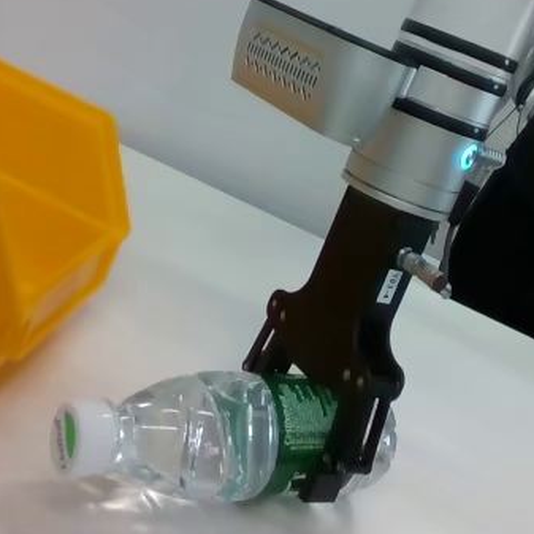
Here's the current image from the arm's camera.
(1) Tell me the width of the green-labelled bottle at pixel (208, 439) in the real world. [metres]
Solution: Approximately 0.056 m.
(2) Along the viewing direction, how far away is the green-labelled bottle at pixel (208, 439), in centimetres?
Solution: I'd say 44.1 cm.
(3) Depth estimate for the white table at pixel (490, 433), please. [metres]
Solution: 0.647 m or so.
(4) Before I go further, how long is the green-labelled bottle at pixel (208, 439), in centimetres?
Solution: I make the green-labelled bottle at pixel (208, 439) about 13.0 cm.
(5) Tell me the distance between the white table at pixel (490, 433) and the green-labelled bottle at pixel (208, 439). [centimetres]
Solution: About 27.3 cm, straight-line.
